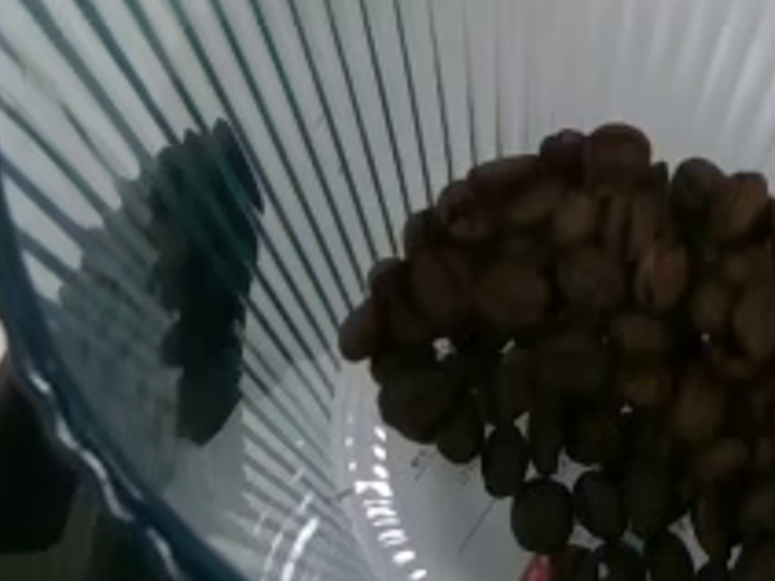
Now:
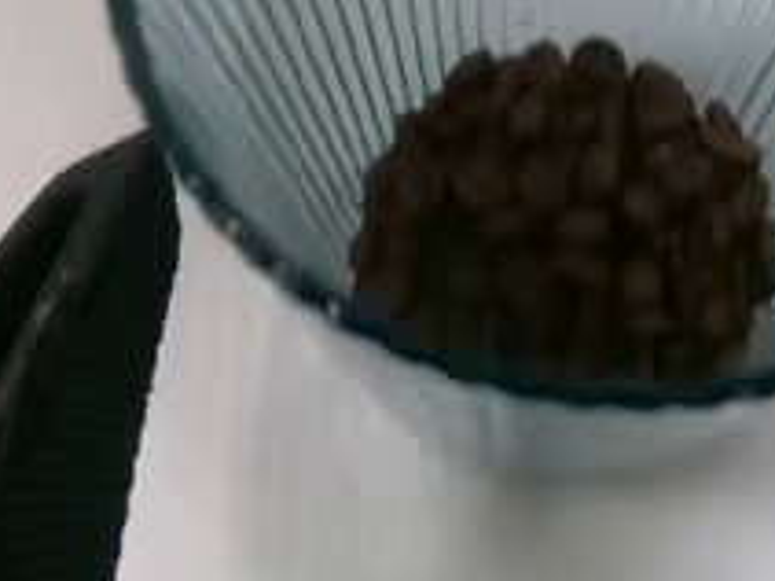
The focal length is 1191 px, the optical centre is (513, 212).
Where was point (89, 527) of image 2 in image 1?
on the gripper
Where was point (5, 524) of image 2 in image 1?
on the gripper
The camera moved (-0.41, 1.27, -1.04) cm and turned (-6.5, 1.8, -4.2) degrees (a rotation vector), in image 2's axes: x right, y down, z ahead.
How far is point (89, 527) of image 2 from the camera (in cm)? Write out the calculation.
In image 1: it moves with the camera, so can't triangulate
Estimated depth ≈ 9.4 cm
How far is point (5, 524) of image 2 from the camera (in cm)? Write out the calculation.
In image 1: it moves with the camera, so can't triangulate
Estimated depth ≈ 8.0 cm
